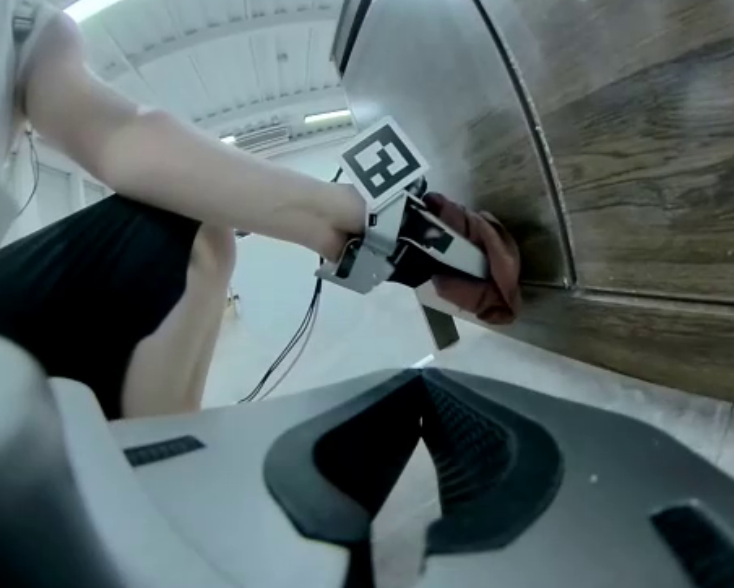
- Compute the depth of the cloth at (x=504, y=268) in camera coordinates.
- roughly 20.1 cm
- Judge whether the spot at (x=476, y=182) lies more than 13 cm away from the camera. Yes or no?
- yes
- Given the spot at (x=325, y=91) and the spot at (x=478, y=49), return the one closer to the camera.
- the spot at (x=478, y=49)
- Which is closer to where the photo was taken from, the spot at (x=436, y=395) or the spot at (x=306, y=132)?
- the spot at (x=436, y=395)
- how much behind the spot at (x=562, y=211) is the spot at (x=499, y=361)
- roughly 28.1 cm
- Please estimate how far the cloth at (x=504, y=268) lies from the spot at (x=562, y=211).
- roughly 7.3 cm
